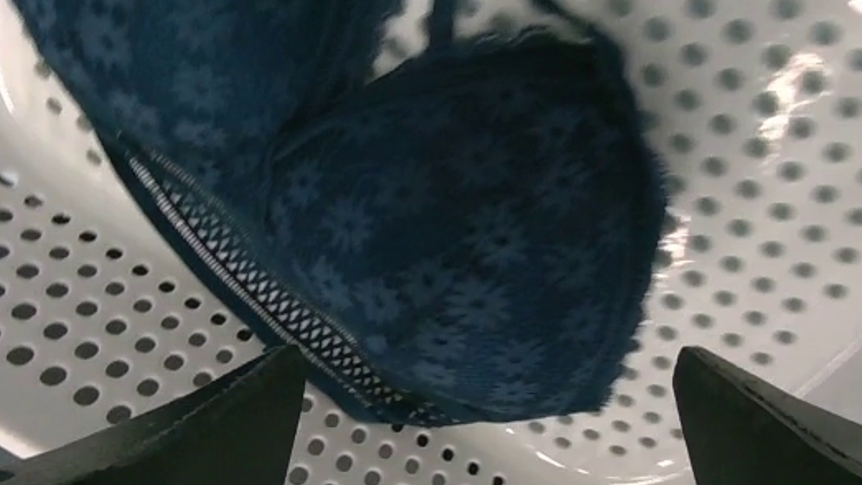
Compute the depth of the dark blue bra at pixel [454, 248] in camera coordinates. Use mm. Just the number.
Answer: 194
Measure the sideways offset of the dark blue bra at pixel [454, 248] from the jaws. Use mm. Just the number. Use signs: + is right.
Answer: -9
